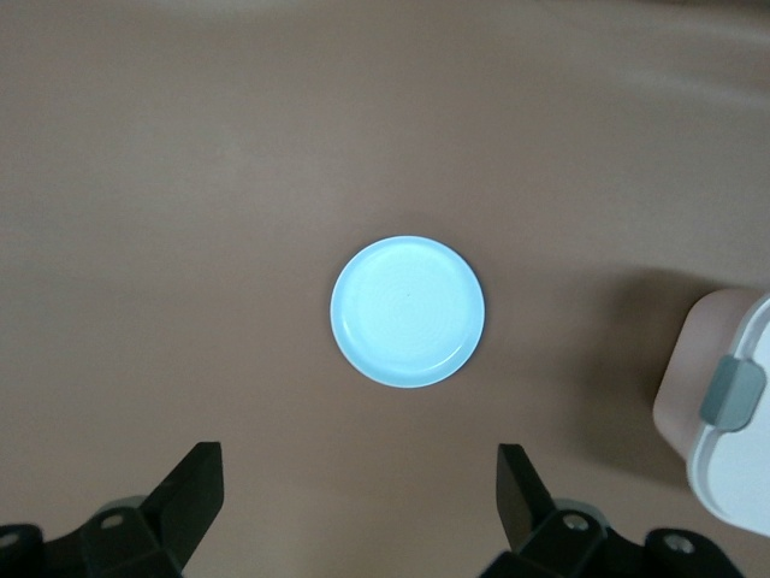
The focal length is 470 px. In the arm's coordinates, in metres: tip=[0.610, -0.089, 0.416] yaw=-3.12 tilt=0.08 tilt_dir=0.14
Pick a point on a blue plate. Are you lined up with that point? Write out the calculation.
Blue plate: pixel (407, 311)
Going straight down, the gripper lands at: (407, 311)
Offset right in the picture ≈ 0.000 m
Offset up in the picture ≈ 0.000 m
Picture right, in the arm's axes = (cos(yaw), sin(yaw)) = (cos(-3.12), sin(-3.12)) = (-1.000, -0.022)
Picture up, in the arm's axes = (-sin(yaw), cos(yaw)) = (0.022, -1.000)
Move = offset right · picture right + offset up · picture up = 0.000 · (-1.000, -0.022) + 0.000 · (0.022, -1.000) = (0.000, 0.000) m
Target = tip + move = (0.610, -0.089) + (0.000, 0.000) = (0.610, -0.089) m
Length of the move = √(0.000² + 0.000²) = 0.000 m
Lined up (within 0.02 m)? 0.000 < 0.02, so yes
